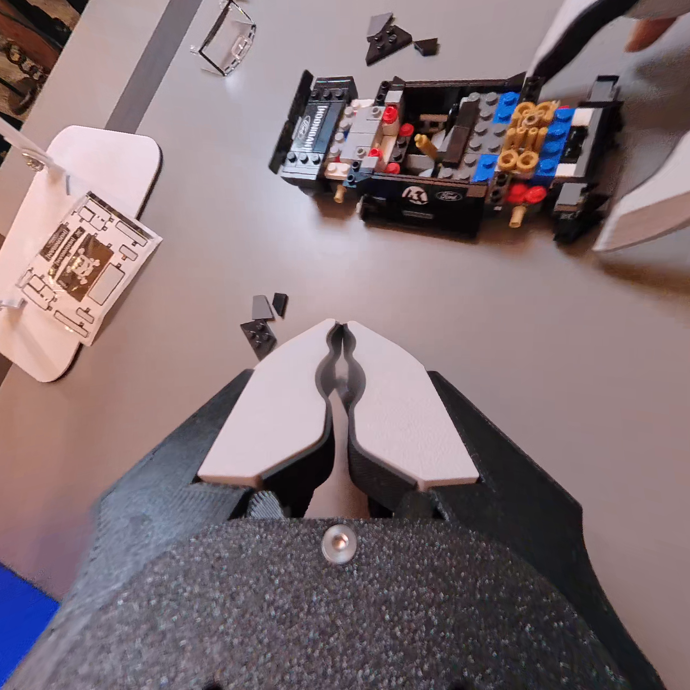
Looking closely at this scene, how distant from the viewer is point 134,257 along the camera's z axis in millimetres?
229

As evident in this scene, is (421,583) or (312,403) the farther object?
(312,403)

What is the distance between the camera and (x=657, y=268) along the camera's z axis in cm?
12.8

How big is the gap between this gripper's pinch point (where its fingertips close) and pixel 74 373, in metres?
0.24

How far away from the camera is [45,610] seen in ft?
0.64

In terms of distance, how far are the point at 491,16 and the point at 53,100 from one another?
0.44 meters

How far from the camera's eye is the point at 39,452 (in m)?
0.23

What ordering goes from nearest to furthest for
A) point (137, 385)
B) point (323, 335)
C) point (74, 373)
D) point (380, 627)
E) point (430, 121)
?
point (380, 627) < point (323, 335) < point (430, 121) < point (137, 385) < point (74, 373)

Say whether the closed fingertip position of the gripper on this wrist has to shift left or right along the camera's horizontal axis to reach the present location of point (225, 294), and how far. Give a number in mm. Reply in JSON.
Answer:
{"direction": "left", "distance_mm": 82}

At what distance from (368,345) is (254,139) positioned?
0.20 metres

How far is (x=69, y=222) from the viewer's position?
24.2 centimetres

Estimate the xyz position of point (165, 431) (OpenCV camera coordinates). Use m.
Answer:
(-0.123, 0.059, 0.199)

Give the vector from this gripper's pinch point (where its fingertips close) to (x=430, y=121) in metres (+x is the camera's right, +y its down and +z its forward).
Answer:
(0.049, -0.114, 0.016)

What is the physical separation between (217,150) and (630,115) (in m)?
0.26

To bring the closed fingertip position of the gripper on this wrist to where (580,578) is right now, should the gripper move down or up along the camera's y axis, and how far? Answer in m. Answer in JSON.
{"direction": "down", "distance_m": 0.049}

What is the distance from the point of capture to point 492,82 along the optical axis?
0.14 meters

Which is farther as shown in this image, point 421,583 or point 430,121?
point 430,121

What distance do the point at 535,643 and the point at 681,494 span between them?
13.1 cm

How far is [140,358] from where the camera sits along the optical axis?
0.22m

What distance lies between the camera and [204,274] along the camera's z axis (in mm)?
211

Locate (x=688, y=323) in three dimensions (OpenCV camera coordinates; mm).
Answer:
(144, -9, 122)

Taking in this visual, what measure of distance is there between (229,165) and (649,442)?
29.6 centimetres

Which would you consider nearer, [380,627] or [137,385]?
[380,627]

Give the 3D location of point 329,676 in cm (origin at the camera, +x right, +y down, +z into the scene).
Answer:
(-0.2, 4.2, 3.6)

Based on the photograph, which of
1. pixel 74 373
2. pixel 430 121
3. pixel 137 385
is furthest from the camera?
pixel 74 373

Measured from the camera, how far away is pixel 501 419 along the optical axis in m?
0.14

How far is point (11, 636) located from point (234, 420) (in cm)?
24.9
